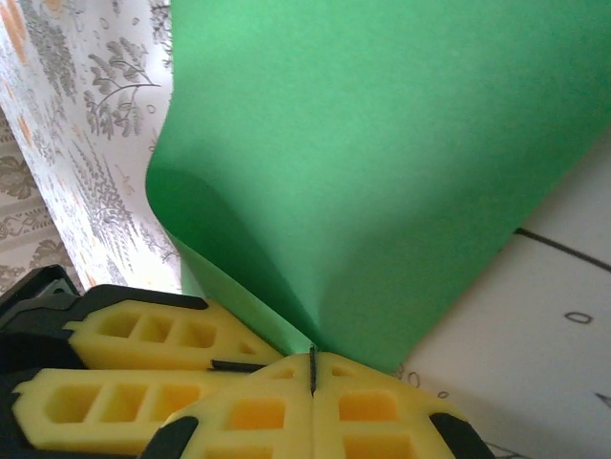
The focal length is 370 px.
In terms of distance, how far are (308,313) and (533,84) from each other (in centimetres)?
6.8

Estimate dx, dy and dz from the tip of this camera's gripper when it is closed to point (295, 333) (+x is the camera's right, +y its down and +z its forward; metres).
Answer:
(-0.005, -0.008, 0.004)

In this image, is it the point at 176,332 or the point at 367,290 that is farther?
the point at 176,332

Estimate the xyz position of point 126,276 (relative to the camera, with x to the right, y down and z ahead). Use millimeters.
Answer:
(-141, 37, 288)

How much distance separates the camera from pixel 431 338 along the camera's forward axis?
7.1cm

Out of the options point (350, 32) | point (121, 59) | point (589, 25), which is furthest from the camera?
point (121, 59)

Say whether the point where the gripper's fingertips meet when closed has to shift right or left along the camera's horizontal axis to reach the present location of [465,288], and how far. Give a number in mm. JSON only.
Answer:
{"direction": "right", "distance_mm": 25}

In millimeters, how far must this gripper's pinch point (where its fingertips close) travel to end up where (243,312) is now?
31

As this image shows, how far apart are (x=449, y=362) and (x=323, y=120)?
51 mm

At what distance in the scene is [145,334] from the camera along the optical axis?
0.107 meters

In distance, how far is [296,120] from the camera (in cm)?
7.5

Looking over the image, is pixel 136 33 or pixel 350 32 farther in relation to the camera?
pixel 136 33

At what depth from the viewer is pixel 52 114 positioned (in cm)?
27.3

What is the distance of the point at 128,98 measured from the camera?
145 mm

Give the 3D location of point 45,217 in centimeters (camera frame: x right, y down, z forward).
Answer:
(-44.1, -1.9, 61.8)

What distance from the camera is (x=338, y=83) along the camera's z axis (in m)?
0.064

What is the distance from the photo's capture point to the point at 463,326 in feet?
0.212

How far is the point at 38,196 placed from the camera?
609 millimetres

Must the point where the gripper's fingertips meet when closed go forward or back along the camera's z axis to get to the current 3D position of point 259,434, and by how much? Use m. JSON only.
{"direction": "back", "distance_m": 0.035}

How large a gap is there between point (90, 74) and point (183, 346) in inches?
5.43

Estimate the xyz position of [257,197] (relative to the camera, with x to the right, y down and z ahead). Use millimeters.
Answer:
(-13, -8, 93)

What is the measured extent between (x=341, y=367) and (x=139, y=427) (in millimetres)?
47

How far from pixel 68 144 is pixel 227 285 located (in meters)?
0.231

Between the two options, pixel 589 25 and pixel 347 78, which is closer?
pixel 589 25

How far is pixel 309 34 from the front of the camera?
64 millimetres

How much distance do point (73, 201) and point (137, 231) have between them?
19.5 centimetres

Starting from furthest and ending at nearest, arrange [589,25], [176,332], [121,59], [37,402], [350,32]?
[121,59] → [176,332] → [37,402] → [350,32] → [589,25]
